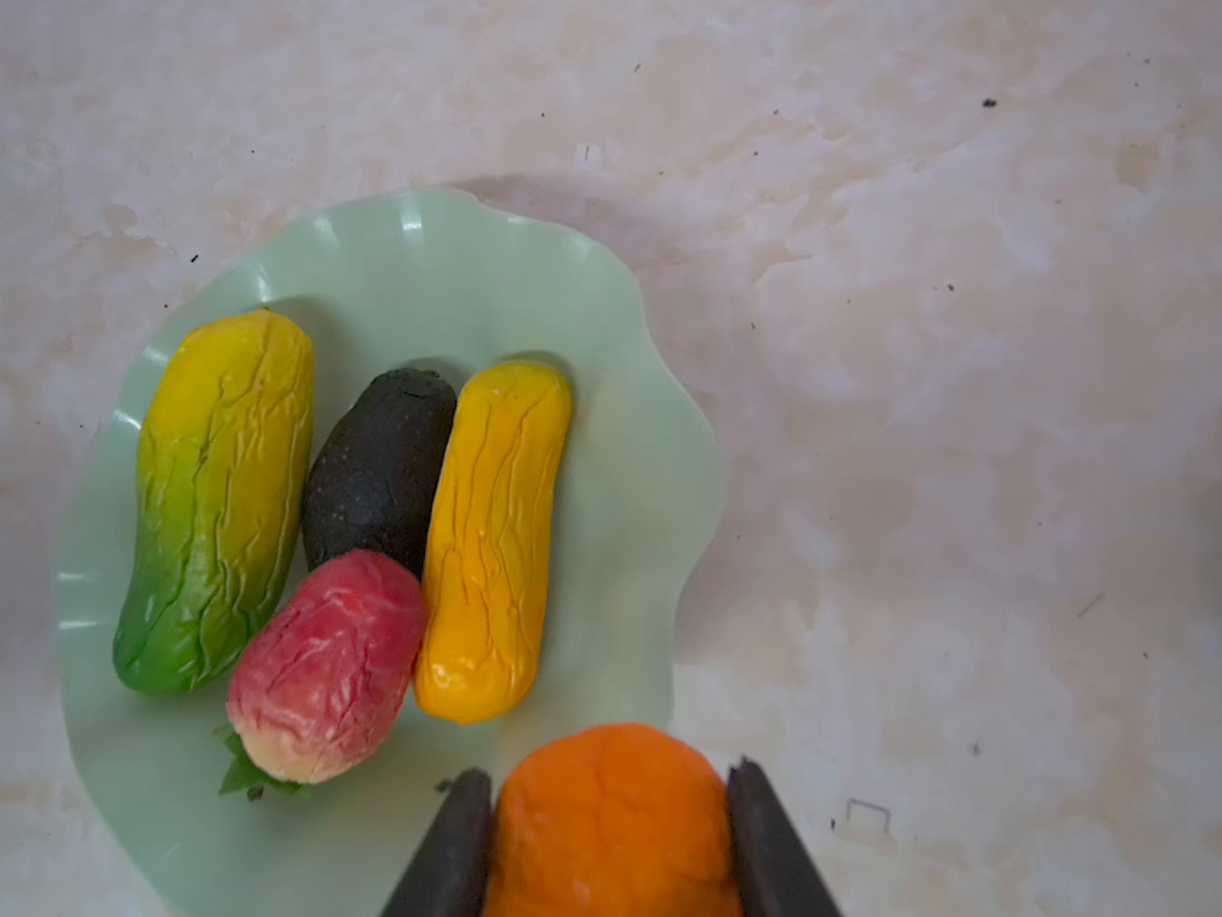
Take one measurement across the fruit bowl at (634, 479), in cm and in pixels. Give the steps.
Actual span ≈ 21.7 cm
Opposite edges: (76, 767), (656, 346)
Span in the image = √((656 − 76)² + (767 − 346)²) = 717 px
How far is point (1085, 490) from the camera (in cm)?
22.2
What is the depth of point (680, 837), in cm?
8.5
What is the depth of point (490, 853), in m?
0.084
